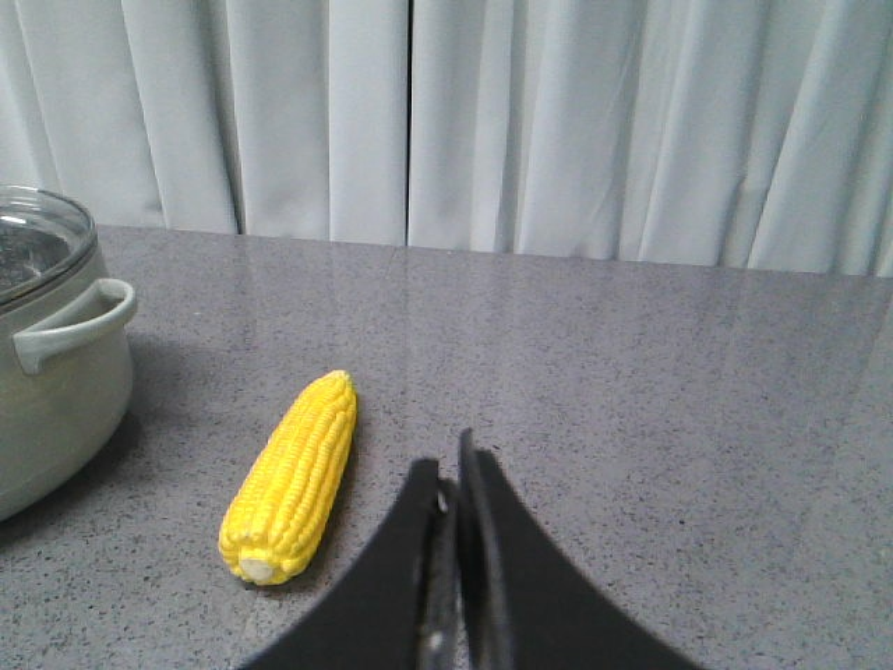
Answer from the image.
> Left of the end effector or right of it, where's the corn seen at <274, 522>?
left
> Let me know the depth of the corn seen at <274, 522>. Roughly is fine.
14 inches
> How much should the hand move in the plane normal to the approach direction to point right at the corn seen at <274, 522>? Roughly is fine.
left by 4 inches and down by 6 inches
